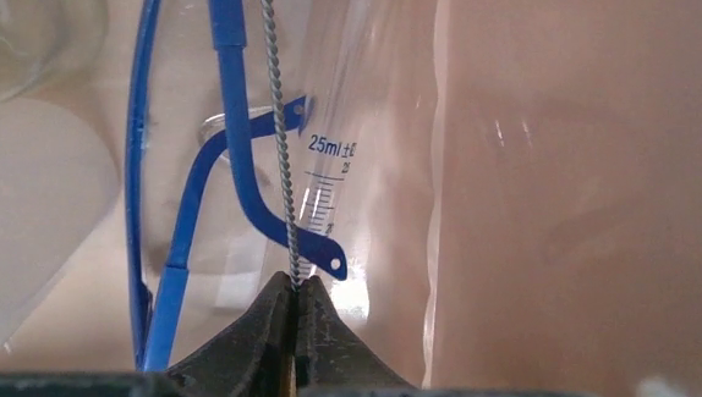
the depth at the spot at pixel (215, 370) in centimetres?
7.6
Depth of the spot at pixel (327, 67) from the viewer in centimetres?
17.8
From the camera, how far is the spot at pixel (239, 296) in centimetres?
20.6
